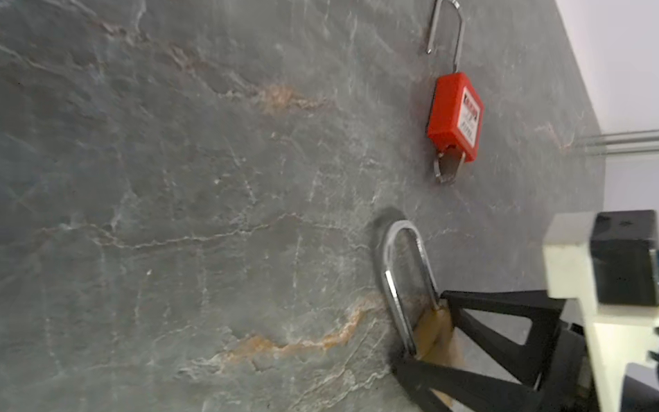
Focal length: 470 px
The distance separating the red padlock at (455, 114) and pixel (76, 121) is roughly 21.5 cm.
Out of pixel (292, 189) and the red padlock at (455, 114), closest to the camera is pixel (292, 189).
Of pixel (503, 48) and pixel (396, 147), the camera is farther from pixel (503, 48).
